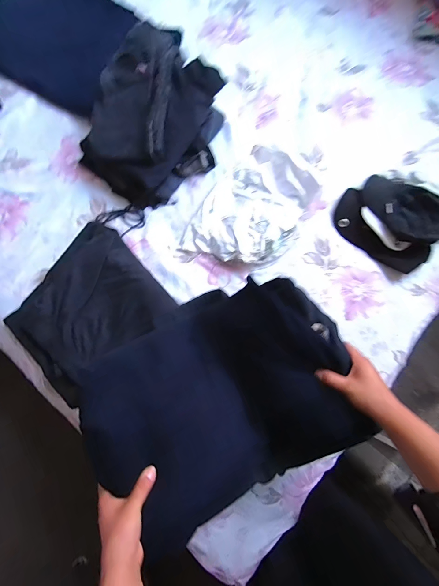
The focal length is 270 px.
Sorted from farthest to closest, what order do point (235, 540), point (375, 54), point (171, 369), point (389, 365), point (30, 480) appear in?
1. point (30, 480)
2. point (375, 54)
3. point (389, 365)
4. point (235, 540)
5. point (171, 369)

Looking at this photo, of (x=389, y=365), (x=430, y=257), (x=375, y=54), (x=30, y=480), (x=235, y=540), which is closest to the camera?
(x=235, y=540)

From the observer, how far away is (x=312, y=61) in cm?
90.1

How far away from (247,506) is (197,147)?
88.4 cm

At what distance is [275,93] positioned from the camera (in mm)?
855

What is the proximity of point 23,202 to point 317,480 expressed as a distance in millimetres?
1039

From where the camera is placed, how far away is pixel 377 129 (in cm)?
85.8

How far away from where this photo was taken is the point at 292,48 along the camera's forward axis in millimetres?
911

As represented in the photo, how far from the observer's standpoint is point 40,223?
2.382 feet

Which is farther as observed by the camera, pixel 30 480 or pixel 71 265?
pixel 30 480

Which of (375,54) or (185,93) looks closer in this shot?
(185,93)

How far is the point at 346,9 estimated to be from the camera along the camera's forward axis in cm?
92.3

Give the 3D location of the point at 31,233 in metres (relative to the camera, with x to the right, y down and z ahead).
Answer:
(-0.494, -0.156, 0.717)

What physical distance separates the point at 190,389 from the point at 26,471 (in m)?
1.482

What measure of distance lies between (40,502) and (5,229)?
142.6cm

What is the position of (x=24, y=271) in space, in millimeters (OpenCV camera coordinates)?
(-494, -54, 687)

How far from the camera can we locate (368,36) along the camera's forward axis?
908 mm

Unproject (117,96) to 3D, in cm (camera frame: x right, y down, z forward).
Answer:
(-25.1, -48.0, 66.6)

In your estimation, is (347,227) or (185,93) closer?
(185,93)

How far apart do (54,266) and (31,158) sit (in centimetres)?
34.0

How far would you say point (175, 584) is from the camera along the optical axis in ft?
3.037

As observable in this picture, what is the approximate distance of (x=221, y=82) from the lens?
2.219 ft

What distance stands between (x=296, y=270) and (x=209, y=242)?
24.1 centimetres
